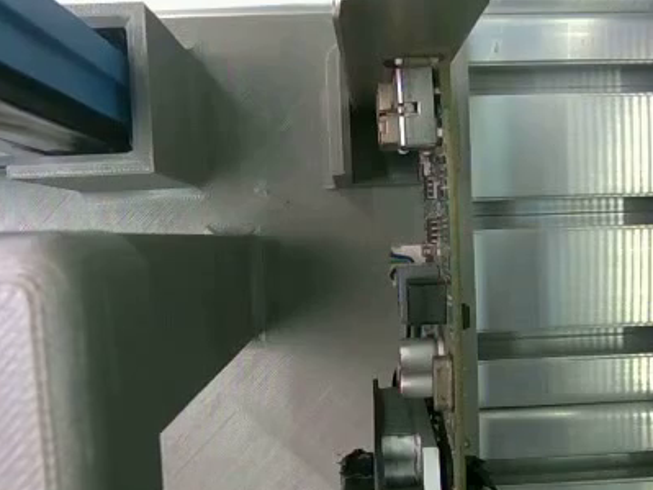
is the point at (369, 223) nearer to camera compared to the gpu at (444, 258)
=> Nope.
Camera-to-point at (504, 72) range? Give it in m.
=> 0.190 m.
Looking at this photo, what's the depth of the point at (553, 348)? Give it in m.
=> 0.191 m.
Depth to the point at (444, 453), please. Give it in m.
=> 0.119 m.
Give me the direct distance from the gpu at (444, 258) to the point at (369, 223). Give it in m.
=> 0.069 m.
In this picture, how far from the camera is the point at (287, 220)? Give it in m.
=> 0.188 m.
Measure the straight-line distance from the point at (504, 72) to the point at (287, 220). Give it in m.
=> 0.078 m.
